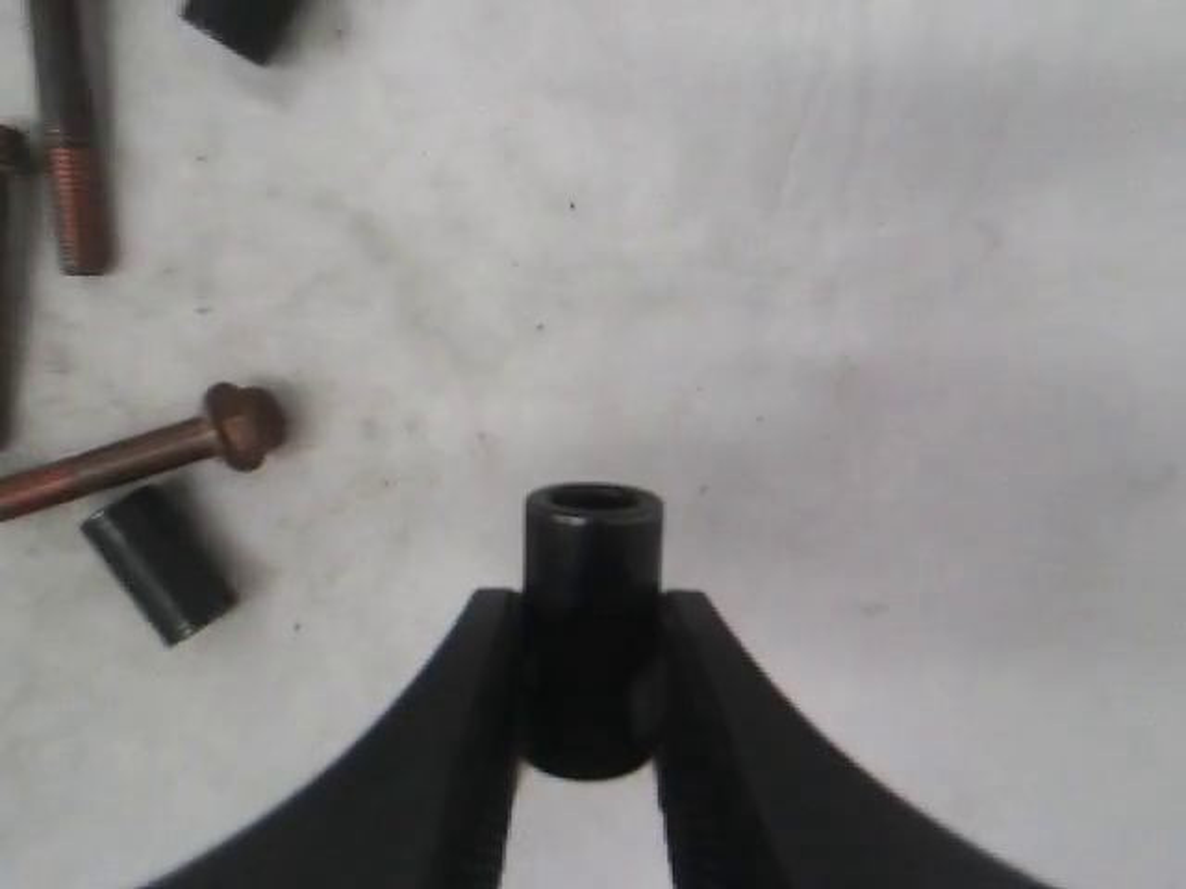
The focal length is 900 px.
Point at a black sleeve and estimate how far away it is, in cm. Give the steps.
Position in the image: (593, 539)
Edge pixels: (586, 779), (594, 484)
Apparent size = √((594 - 586)² + (779 - 484)²) = 295 px
True size ≈ 3.6 cm
Depth = focal length × true size / apparent size = 900 × 3.6 / 295 = 11.0 cm
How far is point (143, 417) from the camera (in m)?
0.213
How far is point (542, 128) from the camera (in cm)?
19.8
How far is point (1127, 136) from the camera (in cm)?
19.6
